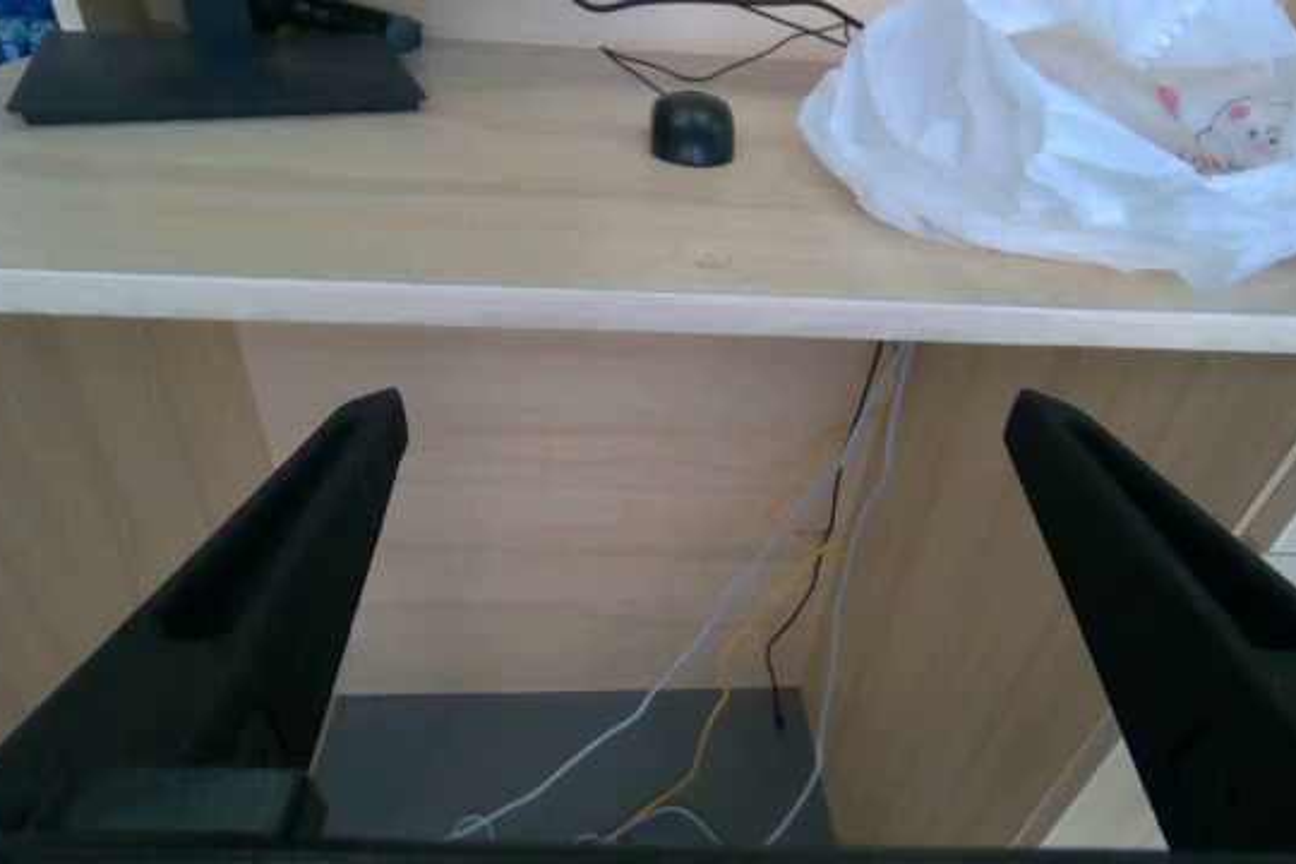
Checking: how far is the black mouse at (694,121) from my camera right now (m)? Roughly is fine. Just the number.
0.48
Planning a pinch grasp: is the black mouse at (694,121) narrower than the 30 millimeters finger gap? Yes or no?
No.
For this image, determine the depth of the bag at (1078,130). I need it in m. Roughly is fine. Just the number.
0.32
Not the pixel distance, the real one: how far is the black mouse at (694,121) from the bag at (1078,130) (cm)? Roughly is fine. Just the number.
23
